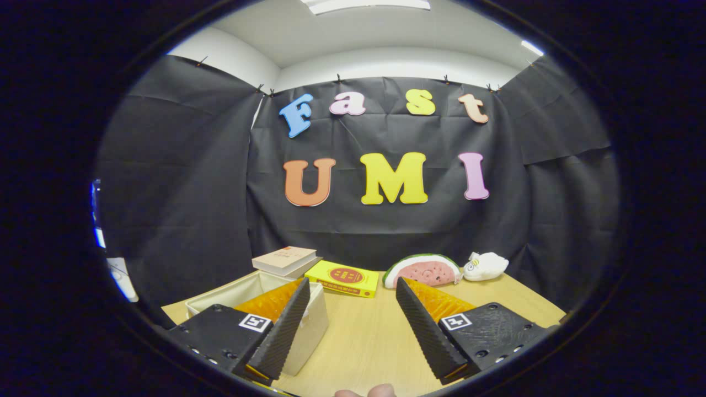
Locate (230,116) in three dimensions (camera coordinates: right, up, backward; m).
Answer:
(-0.872, 0.663, -0.824)

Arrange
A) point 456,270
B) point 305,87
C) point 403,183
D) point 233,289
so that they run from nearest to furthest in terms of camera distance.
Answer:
point 233,289
point 456,270
point 403,183
point 305,87

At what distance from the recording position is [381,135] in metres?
0.952

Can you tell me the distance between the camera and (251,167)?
3.369 feet

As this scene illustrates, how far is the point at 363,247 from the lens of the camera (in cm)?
93.5

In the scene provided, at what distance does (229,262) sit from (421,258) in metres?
1.099

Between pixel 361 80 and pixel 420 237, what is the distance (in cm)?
125.4

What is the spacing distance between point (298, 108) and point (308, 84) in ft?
1.013

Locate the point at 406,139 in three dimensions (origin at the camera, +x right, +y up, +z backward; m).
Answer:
(0.275, 0.402, -0.929)

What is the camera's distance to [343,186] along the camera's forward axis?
985 mm

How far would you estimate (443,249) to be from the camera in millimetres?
875

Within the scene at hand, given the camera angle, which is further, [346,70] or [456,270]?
[346,70]

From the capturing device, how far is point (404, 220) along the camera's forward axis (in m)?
0.915

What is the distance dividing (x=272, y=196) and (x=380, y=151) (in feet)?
2.374

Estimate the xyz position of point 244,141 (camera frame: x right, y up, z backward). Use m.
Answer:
(-0.797, 0.481, -0.982)

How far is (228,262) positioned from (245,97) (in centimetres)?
133.8

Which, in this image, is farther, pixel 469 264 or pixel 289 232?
pixel 289 232

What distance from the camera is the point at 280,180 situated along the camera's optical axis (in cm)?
104.5

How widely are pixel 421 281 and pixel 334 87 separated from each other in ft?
4.660

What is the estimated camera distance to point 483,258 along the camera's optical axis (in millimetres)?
555

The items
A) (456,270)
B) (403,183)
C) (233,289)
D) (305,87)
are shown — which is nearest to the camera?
(233,289)

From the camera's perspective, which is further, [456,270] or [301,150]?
[301,150]

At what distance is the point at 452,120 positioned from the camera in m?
0.882
